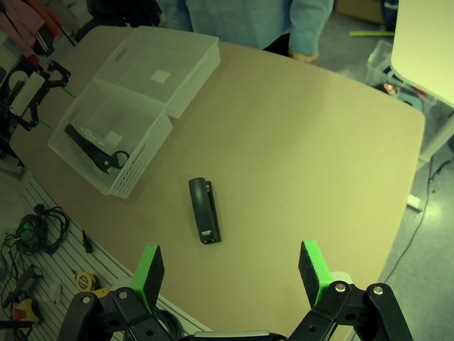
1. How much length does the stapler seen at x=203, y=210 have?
11.5 cm
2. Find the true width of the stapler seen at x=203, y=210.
3.9 cm
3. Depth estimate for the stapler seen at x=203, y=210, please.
43.9 cm
